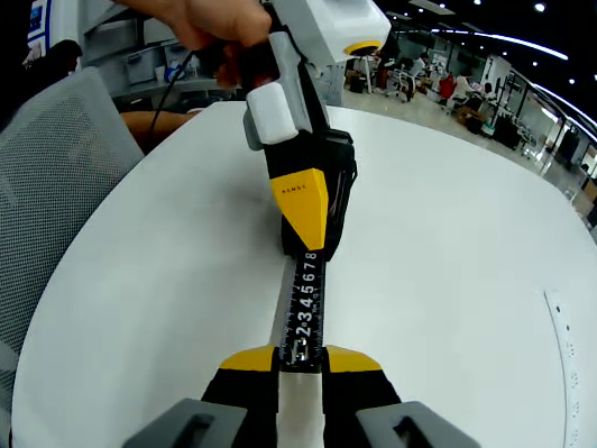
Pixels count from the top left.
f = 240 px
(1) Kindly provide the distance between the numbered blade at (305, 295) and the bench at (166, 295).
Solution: Around 10.7 cm, point to point.
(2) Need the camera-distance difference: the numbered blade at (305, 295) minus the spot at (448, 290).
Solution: My estimate is -3.2 cm.
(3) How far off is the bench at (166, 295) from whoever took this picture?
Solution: That's 15.6 cm.
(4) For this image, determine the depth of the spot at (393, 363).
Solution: Maybe 13.1 cm.
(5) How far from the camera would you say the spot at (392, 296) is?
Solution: I'd say 16.8 cm.
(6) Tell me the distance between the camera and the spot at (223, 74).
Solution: Roughly 15.3 cm.
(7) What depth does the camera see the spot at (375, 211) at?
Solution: Estimated at 23.8 cm.
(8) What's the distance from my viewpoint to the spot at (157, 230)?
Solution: I'd estimate 20.2 cm.
